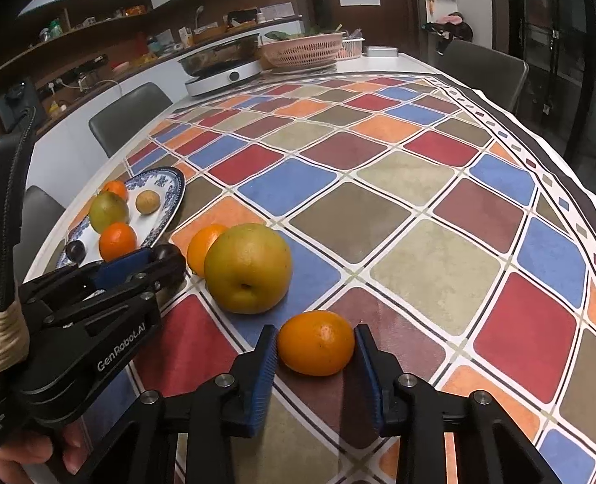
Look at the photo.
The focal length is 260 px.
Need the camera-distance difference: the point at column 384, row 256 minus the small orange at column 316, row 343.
5.2 cm

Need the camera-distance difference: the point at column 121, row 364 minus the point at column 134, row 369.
-5.7 cm

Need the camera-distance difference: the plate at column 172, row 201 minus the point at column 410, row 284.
9.1 cm

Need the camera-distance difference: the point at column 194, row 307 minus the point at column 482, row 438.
11.8 cm

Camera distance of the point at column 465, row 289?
12.8 cm

